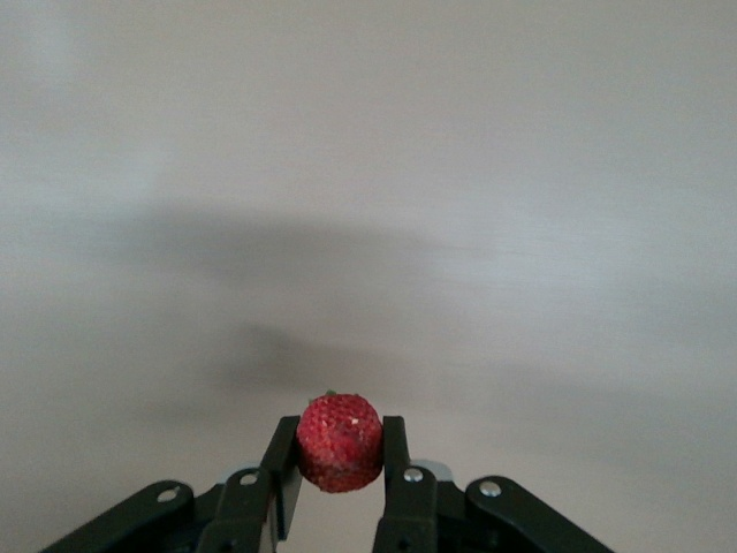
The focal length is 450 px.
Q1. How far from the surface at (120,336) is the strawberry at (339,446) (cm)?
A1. About 19.6 cm

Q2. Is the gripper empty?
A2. No, it's holding something.

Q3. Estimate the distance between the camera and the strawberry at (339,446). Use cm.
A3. About 14.0 cm

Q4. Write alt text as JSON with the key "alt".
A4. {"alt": "A red strawberry held between two black gripper fingers above a plain pale grey surface."}

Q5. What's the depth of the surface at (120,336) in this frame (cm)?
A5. About 27.2 cm

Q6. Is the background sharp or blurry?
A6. Blurry, with soft shadows.

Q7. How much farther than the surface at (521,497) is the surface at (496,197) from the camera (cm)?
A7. About 15.4 cm

